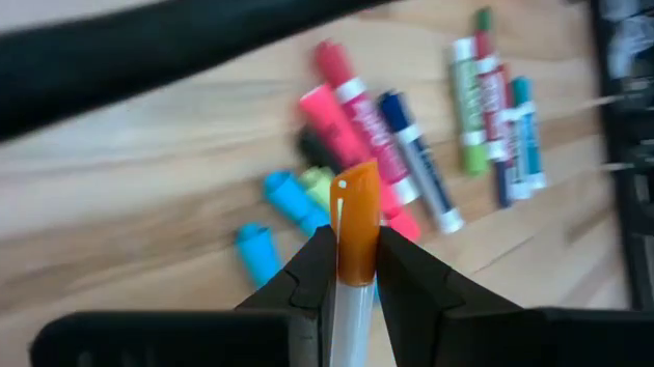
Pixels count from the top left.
point 80,292 compared to the white barrel at 352,322, nearer ... the white barrel at 352,322
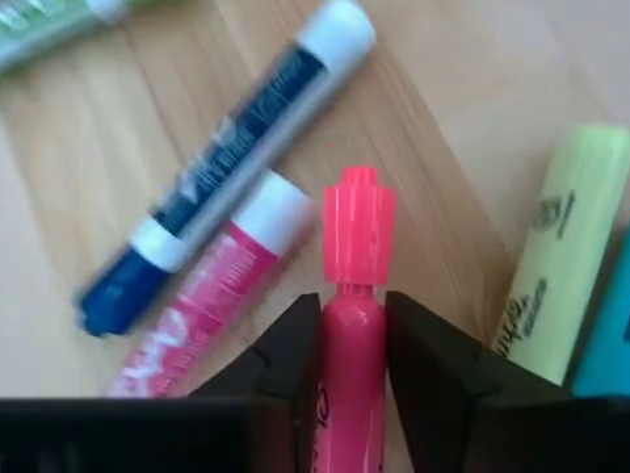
the blue marker at 222,171 compared to the pink highlighter at 352,315, nearer ... the pink highlighter
